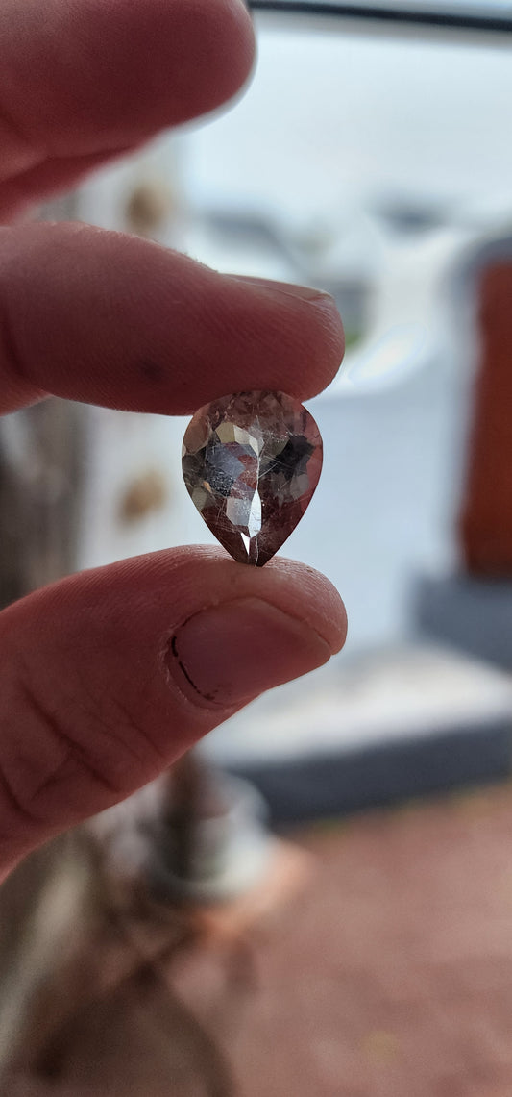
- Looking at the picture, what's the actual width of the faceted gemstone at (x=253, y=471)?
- 14 millimetres
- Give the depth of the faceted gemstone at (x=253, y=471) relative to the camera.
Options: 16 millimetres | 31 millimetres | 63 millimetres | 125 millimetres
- 125 millimetres
